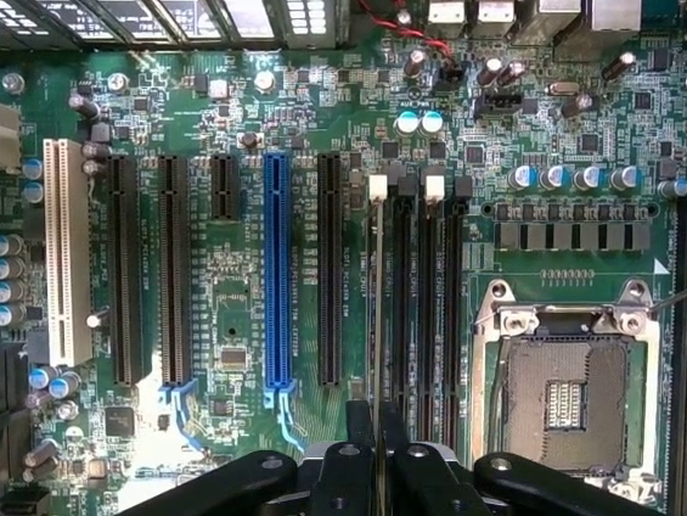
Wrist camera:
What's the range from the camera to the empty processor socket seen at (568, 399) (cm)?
19.3cm

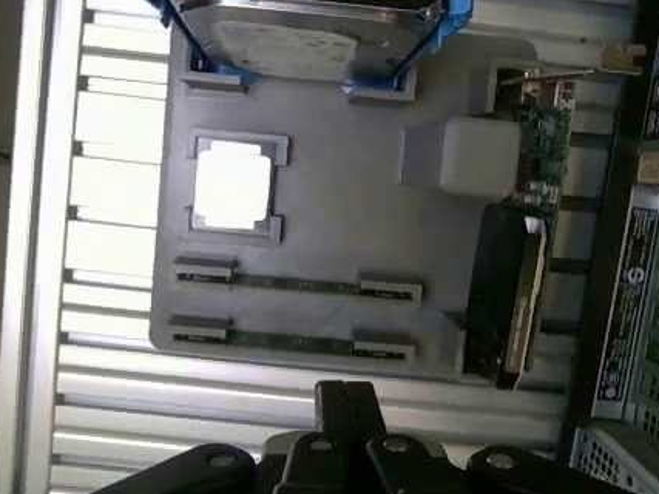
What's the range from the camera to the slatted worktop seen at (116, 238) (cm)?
37.0cm

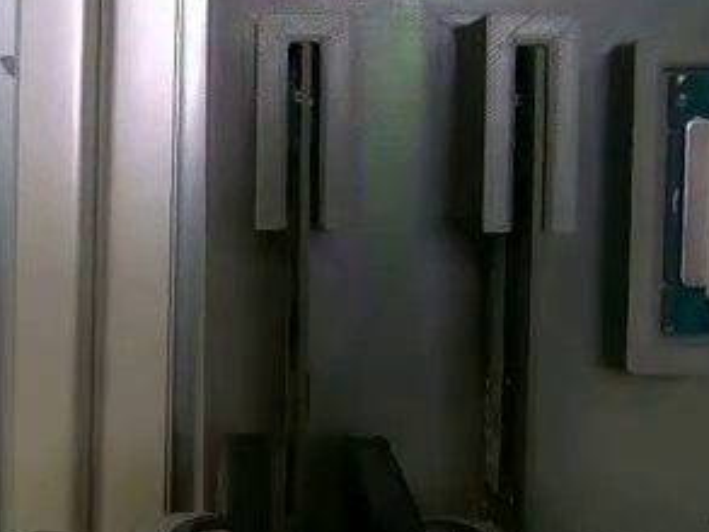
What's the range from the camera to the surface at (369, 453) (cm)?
14.8cm

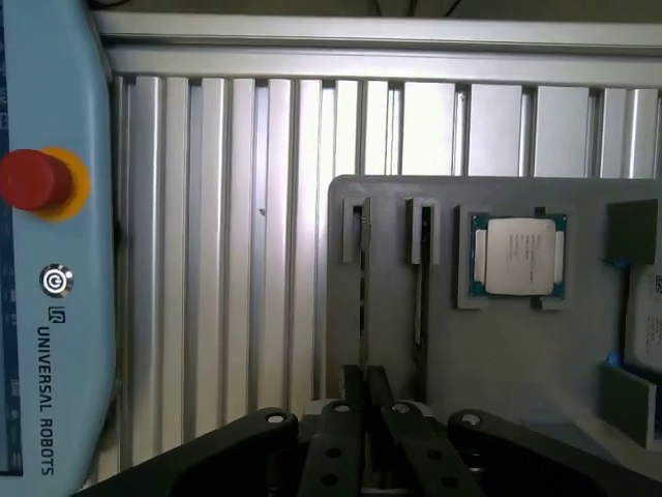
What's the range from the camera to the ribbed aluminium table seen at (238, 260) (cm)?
24.9cm

